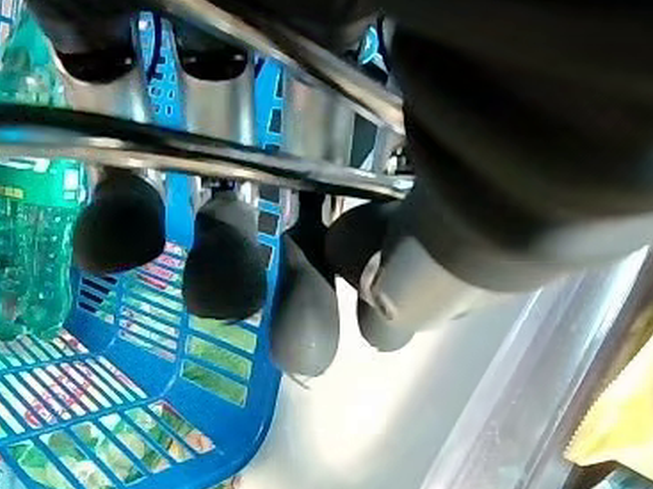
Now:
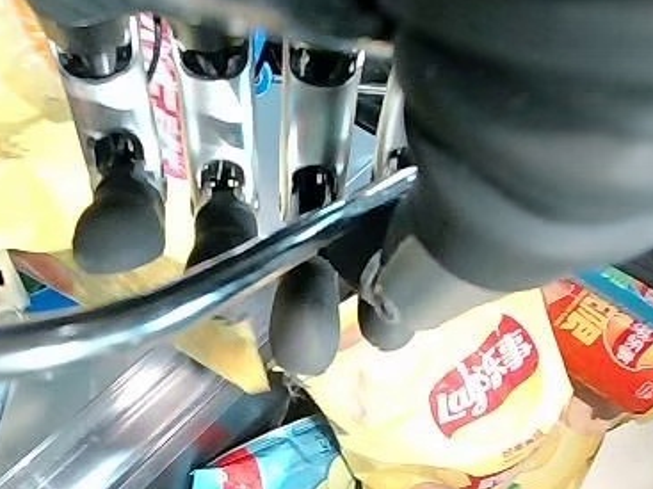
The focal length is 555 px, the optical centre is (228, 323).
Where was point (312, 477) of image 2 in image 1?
out of view
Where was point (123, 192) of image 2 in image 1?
moved
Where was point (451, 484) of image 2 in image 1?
out of view
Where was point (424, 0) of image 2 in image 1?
on the gripper
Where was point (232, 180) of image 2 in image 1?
moved
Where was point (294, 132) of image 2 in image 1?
moved
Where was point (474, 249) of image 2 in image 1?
on the gripper
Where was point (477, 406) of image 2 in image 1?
out of view
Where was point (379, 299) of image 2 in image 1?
on the gripper
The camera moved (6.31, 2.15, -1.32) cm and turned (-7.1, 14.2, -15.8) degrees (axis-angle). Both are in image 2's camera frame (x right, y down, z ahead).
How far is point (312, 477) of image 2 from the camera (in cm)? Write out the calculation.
In image 1: out of view, so can't triangulate
Depth by eye ≈ 38.2 cm
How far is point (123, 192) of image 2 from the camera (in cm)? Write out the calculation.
In image 1: it moved, so can't triangulate
Depth by eye ≈ 13.2 cm
